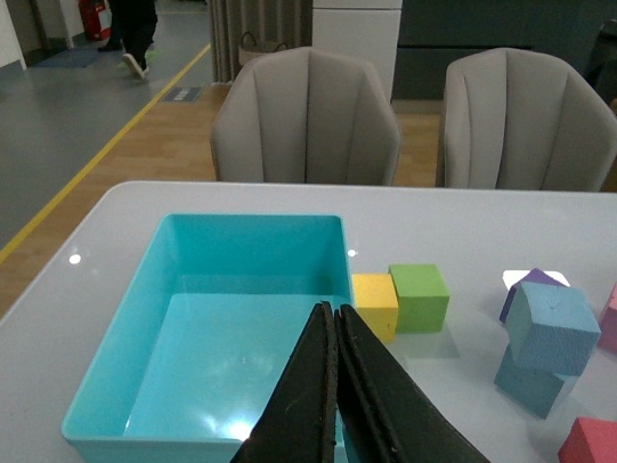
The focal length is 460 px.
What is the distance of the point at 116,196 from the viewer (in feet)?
2.910

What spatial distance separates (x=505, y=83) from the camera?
98.6cm

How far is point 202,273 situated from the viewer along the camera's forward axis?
651 millimetres

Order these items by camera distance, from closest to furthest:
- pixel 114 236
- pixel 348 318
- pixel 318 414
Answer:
pixel 318 414
pixel 348 318
pixel 114 236

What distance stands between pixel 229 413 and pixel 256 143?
63.8 cm

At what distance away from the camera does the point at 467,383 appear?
1.688 feet

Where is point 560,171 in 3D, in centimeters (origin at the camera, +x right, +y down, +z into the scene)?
(55.0, -13.1, 101.1)

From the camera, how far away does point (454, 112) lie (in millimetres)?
968

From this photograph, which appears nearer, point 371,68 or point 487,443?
point 487,443

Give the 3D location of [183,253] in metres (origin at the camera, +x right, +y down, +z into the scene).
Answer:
(-0.176, 0.031, 0.633)

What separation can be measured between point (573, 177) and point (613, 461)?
2.534ft

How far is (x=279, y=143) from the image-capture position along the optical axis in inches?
39.04

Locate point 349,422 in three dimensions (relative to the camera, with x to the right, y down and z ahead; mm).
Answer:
(7, 34, 82)

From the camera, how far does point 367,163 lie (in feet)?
3.245

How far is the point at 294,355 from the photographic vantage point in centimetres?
8.1

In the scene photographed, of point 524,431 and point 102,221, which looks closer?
point 524,431

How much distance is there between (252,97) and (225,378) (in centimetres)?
64.1

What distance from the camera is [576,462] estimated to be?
408 millimetres

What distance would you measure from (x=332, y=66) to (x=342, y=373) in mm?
962

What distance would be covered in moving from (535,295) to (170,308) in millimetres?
435

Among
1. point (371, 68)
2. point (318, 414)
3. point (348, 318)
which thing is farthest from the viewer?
point (371, 68)

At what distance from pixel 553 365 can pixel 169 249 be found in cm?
46.5
